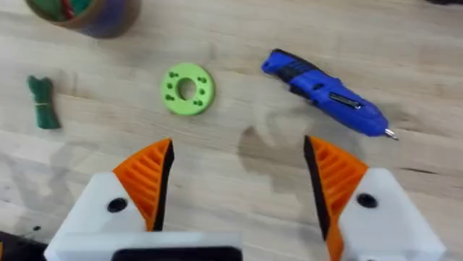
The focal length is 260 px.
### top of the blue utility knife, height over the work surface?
Its top is 42 mm up.

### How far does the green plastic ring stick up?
Its top is 21 mm up.

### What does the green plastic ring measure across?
I'd put it at 92 mm.

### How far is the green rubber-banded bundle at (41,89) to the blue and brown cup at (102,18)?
~195 mm

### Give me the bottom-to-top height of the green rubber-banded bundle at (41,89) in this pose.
Its top is 24 mm up.

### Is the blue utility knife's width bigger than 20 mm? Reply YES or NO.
YES.

